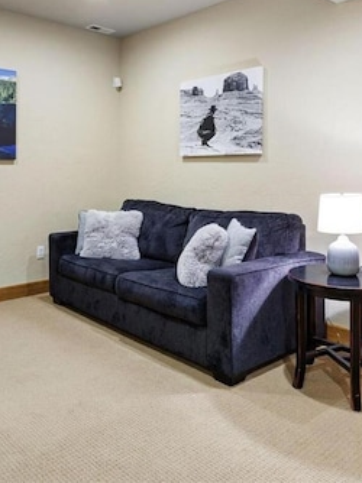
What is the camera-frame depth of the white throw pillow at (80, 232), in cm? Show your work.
Edge pixels: (83, 210), (80, 255)
Real span across the line of sight ≈ 39.5 cm
Span in the image = √((83 - 80)² + (255 - 210)²) = 45 px
Focal length ≈ 480 px
Distance = focal length × real span / span in the image = 480 × 39.5 / 45 = 421.3 cm
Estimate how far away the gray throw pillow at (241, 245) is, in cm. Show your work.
Edge pixels: (240, 221), (222, 266)
Real span across the line of sight ≈ 30.7 cm
Span in the image = √((240 - 222)² + (266 - 221)²) = 48 px
Distance = focal length × real span / span in the image = 480 × 30.7 / 48 = 307.0 cm
